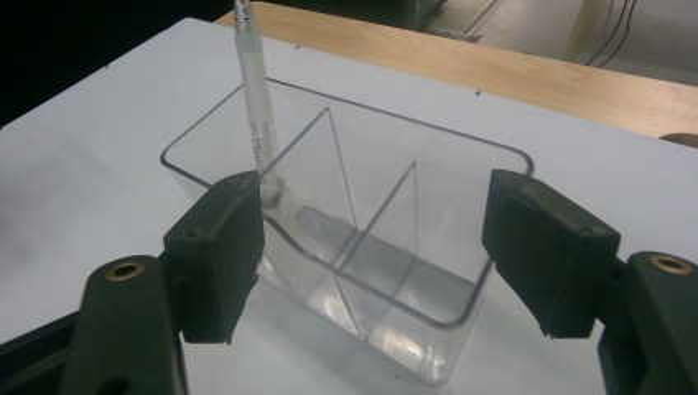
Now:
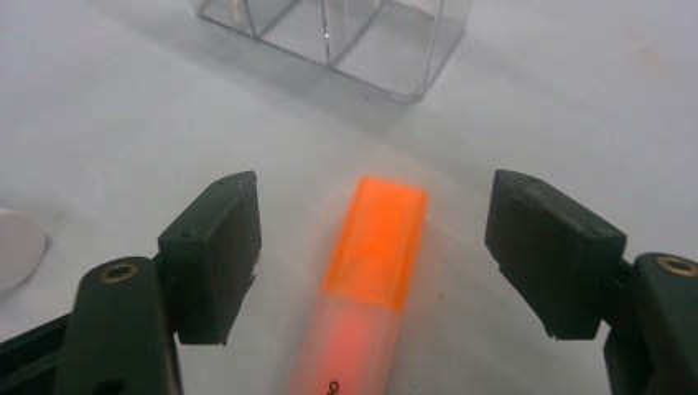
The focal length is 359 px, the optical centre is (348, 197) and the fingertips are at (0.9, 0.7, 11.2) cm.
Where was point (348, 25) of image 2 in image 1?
[382, 291]
